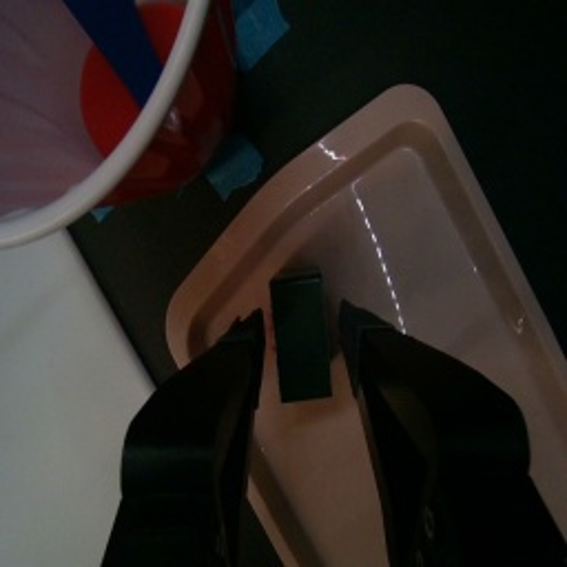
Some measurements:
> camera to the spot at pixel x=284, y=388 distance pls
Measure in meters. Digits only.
0.132
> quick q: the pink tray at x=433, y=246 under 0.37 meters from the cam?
yes
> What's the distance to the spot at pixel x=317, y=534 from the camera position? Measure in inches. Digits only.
6.9
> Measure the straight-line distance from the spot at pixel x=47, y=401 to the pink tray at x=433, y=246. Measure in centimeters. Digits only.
20.2
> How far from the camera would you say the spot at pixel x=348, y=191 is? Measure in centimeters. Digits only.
16.2
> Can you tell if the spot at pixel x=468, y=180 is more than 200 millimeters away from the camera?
no
